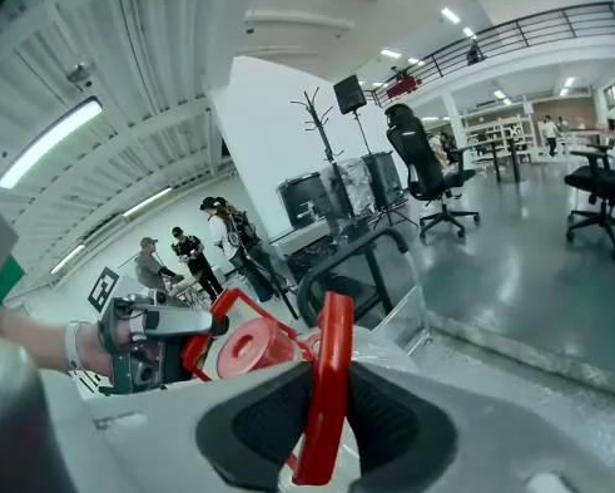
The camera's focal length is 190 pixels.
| more distant of the spot at pixel (480,335) / the spot at pixel (191,127) | The spot at pixel (191,127). |
| depth of the spot at pixel (266,151) | 219 centimeters. |
| real distance the spot at pixel (191,127) to the spot at pixel (266,151) | 152 centimeters. |
| the spot at pixel (372,285) depth from viewpoint | 123 centimeters. |
| deeper object, the spot at pixel (218,203) vs the spot at pixel (198,154) | The spot at pixel (198,154). |
| estimated depth of the spot at pixel (388,131) | 144 centimeters. |
